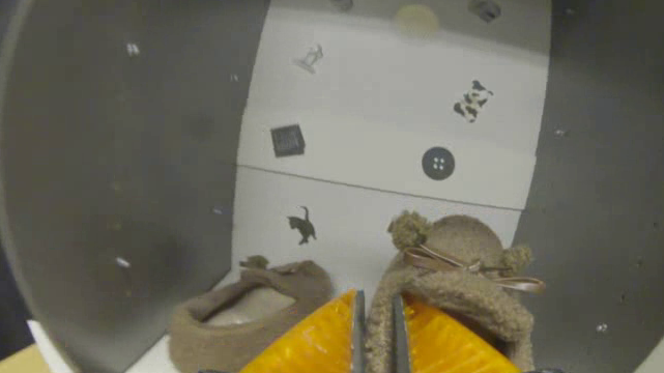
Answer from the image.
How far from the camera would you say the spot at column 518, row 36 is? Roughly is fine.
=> 30cm.
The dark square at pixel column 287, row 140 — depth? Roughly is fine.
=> 37cm.
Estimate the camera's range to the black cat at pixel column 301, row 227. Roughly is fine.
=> 38cm.
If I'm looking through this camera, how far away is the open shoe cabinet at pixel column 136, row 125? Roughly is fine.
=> 20cm.
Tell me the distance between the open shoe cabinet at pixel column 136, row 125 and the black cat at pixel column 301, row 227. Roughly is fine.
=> 23cm.
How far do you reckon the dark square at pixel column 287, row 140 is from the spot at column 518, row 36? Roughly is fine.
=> 30cm.
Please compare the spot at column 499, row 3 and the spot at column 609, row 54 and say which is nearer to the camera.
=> The spot at column 609, row 54.
